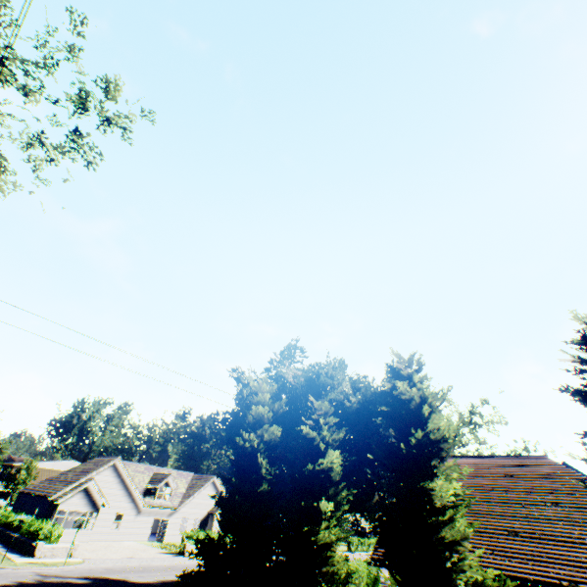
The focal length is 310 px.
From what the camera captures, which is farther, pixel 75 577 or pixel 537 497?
pixel 75 577

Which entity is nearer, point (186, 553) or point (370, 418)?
point (370, 418)

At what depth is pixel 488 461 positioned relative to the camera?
16.3 m

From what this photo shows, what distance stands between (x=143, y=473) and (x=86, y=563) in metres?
20.7

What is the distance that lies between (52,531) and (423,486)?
28692 millimetres

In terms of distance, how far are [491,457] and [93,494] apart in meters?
37.8

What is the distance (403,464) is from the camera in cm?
1113

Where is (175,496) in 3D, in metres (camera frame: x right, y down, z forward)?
(-15.75, 27.31, 42.03)

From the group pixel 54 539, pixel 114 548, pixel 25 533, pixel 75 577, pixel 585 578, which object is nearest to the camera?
pixel 585 578

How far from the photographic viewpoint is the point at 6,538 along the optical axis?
2626 cm

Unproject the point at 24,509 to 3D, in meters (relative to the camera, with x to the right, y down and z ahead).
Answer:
(-29.36, 23.62, 33.98)

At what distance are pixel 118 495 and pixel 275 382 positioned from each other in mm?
28932

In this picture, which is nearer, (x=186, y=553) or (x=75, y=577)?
(x=75, y=577)

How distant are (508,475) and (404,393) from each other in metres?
7.80

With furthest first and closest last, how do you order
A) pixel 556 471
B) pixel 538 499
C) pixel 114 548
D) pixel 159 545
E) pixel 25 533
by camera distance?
pixel 159 545, pixel 114 548, pixel 25 533, pixel 556 471, pixel 538 499

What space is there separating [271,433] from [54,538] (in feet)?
72.9

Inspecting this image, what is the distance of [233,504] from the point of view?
14397mm

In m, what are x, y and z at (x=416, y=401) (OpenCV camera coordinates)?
(4.81, 4.25, 12.33)

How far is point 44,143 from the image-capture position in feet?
41.2

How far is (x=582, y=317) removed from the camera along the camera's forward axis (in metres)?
10.7

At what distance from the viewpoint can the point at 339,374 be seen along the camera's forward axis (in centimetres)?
1996

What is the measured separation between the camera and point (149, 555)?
2868cm

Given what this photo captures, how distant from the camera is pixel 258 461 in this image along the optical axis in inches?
621
